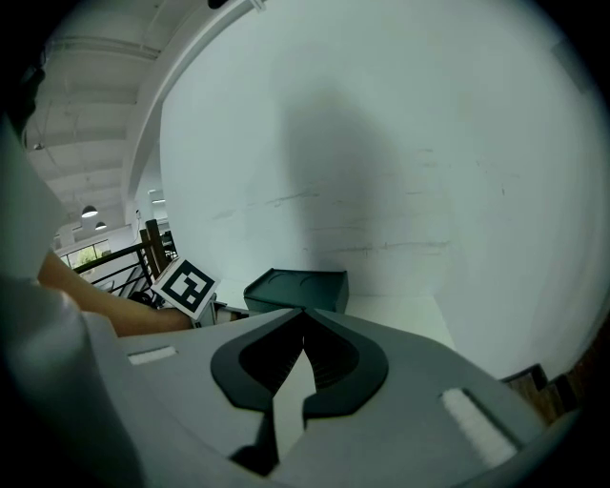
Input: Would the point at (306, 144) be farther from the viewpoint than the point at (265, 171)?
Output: no
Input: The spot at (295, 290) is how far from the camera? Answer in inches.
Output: 13.1 in
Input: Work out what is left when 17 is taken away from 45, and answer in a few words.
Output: 28 is left
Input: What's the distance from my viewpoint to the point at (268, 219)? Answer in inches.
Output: 16.3 in
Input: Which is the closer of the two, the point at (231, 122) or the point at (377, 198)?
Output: the point at (377, 198)
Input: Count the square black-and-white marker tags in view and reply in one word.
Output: One
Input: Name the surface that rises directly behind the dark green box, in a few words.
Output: A scuffed white wall
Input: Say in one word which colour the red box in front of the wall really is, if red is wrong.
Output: Green
